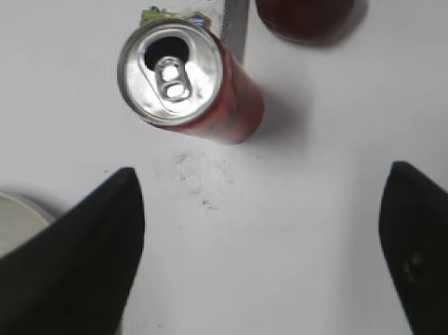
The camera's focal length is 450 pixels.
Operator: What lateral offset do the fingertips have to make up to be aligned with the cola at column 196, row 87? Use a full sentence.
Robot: Taken left-right from the claw, the cola at column 196, row 87 is located 3.0 centimetres to the left.
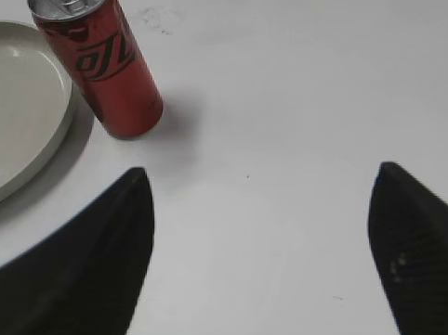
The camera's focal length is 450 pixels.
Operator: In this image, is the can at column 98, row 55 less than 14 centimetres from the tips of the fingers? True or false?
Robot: False
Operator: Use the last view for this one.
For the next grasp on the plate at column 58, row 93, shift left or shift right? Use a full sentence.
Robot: Horizontally, the plate at column 58, row 93 is offset from the gripper to the left.
